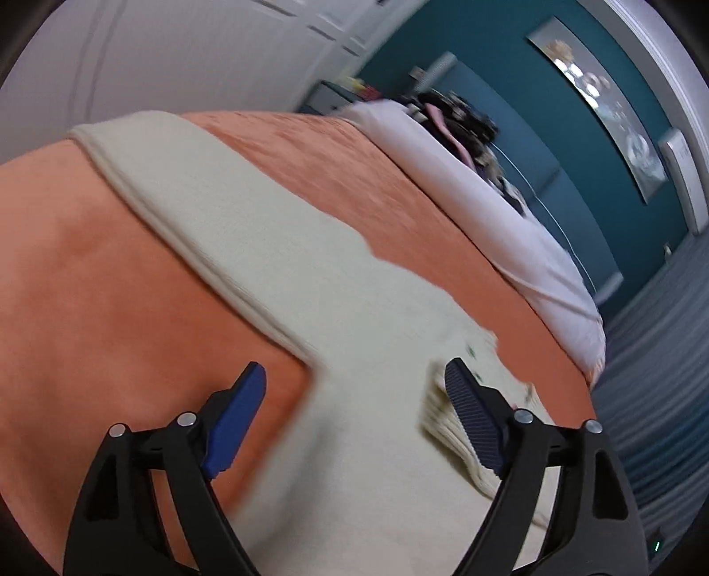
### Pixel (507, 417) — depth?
approx. 7.0 cm

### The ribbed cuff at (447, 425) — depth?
approx. 18.5 cm

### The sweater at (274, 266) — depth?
approx. 18.0 cm

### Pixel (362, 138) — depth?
approx. 63.7 cm

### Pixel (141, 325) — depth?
approx. 10.8 cm

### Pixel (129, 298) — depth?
approx. 10.9 cm

